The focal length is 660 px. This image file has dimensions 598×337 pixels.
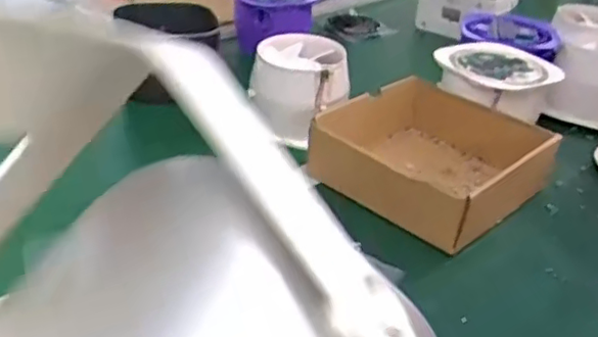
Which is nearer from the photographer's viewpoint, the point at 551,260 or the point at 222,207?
the point at 222,207

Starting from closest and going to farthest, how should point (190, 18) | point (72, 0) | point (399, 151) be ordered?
1. point (399, 151)
2. point (190, 18)
3. point (72, 0)

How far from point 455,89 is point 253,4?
1.173 ft

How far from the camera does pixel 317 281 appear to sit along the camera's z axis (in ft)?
0.564

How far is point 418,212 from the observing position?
637mm

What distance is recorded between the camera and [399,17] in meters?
1.188

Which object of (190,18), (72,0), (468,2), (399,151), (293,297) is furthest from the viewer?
(468,2)

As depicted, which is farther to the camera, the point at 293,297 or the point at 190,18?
the point at 190,18

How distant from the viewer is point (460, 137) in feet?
2.617

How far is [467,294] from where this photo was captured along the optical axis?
590 millimetres

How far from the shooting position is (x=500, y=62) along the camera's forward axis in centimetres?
80.1

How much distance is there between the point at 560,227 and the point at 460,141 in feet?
0.560

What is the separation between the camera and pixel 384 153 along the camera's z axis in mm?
791

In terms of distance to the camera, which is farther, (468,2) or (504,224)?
(468,2)

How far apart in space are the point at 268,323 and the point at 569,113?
81.0cm

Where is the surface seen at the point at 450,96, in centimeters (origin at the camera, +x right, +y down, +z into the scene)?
(17.8, -8.5, 77.1)

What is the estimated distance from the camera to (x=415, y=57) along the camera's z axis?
46.99 inches

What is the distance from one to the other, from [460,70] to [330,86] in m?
0.158

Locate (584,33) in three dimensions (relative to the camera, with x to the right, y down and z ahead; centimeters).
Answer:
(40.3, -19.1, 92.3)

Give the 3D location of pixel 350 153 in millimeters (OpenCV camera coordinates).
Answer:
(52, -15, 666)

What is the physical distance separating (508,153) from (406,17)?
503mm

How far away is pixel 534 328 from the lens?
56.5 cm

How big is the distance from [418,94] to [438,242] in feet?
0.729
